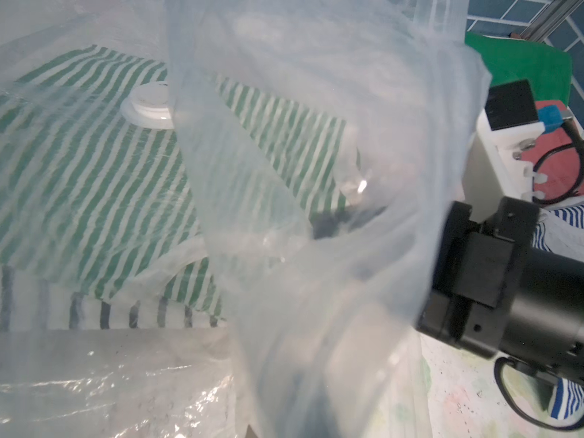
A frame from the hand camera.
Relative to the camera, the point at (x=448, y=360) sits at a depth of 24.3 cm.
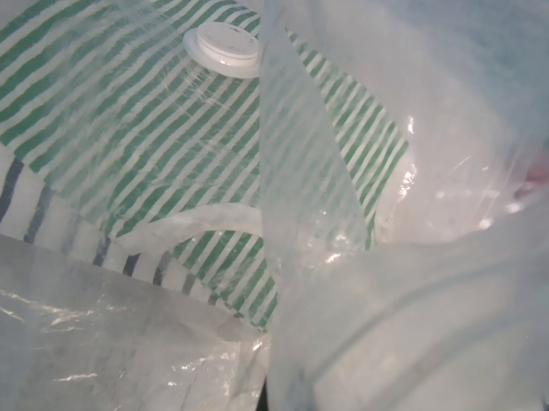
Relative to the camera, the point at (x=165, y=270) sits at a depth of 17.6 cm.
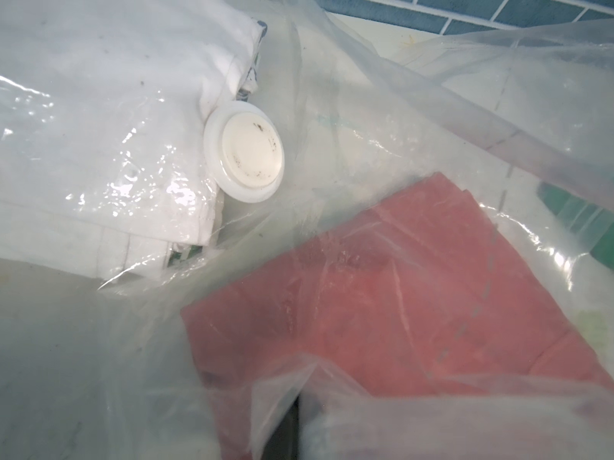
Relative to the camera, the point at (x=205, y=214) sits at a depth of 12.3 cm.
